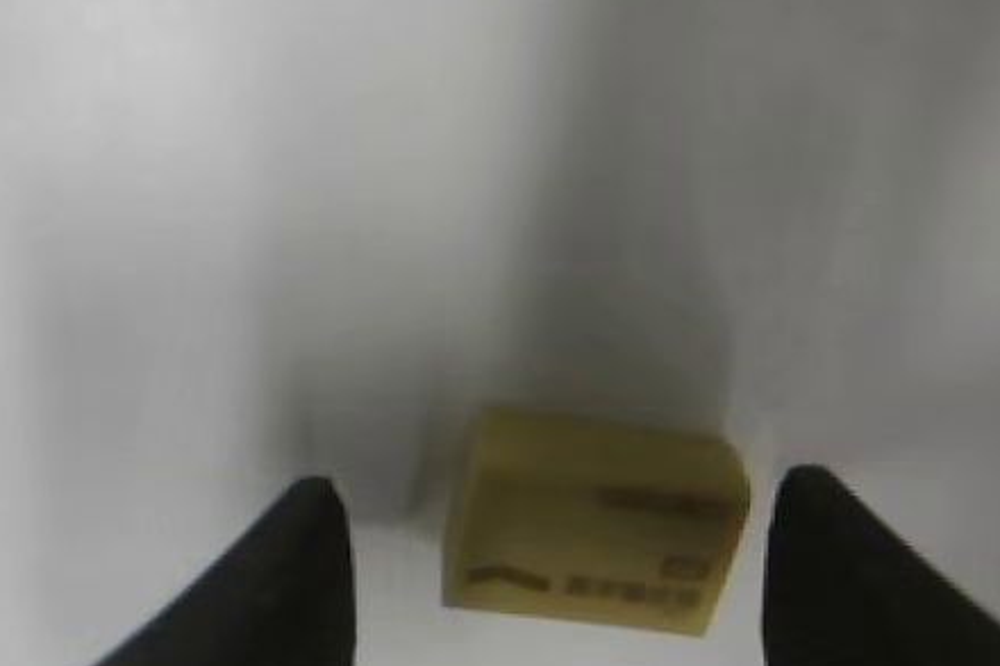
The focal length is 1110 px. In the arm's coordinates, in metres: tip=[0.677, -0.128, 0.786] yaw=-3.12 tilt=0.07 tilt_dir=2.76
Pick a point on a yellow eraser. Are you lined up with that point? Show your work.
Yellow eraser: pixel (585, 519)
Where the gripper would land: (566, 553)
Error right in the picture ≈ 0.002 m
Error up in the picture ≈ 0.005 m
Picture right, in the arm's axes = (cos(yaw), sin(yaw)) = (cos(-3.12), sin(-3.12)) = (-1.000, -0.022)
Picture up, in the arm's axes = (-sin(yaw), cos(yaw)) = (0.022, -1.000)
Move = error right · picture right + error up · picture up = 0.002 · (-1.000, -0.022) + 0.005 · (0.022, -1.000) = (-0.002, -0.005) m
Goal = tip + move = (0.677, -0.128) + (-0.002, -0.005) = (0.675, -0.133) m
Length of the move = √((-0.002)² + (-0.005)²) = 0.005 m
Lined up (within 0.02 m)? 0.005 < 0.02, so yes
